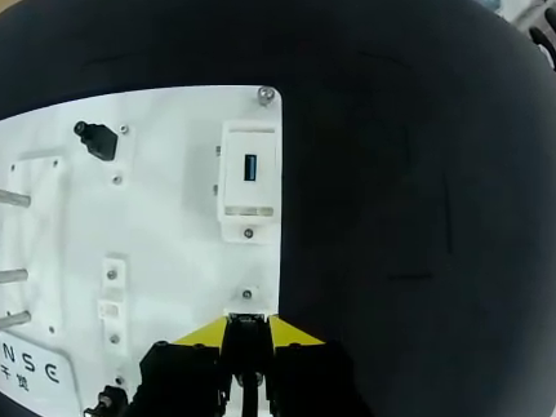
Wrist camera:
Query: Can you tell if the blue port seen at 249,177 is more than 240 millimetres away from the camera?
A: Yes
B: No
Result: B
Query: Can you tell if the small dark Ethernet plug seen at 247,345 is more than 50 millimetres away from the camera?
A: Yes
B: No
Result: A
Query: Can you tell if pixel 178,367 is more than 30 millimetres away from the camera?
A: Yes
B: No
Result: A
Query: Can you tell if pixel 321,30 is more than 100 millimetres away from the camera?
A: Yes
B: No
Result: A
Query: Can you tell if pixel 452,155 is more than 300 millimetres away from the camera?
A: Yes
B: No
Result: B
